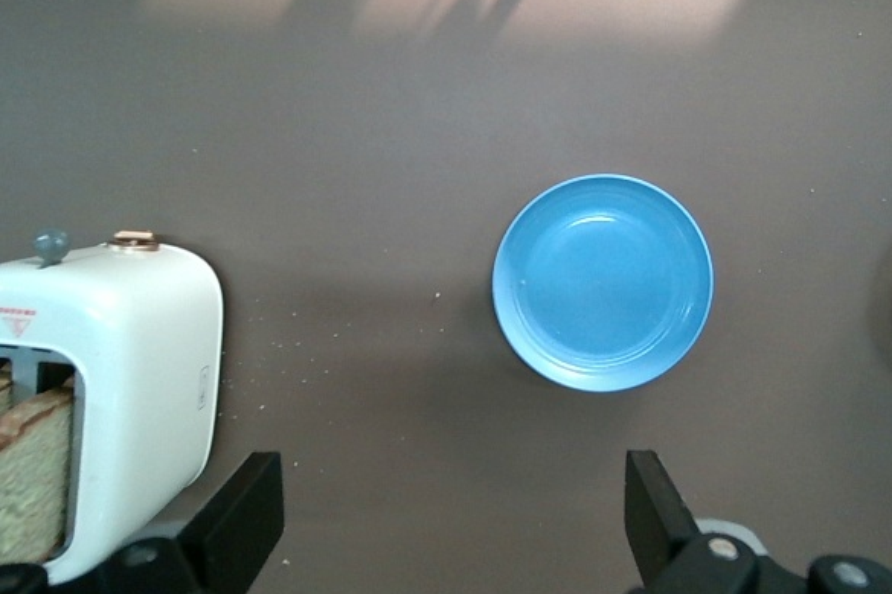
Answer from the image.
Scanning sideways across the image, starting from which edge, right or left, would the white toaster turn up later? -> Right.
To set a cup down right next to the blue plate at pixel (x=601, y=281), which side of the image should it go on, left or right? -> Right.
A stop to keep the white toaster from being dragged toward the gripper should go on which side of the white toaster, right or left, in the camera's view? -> Right.
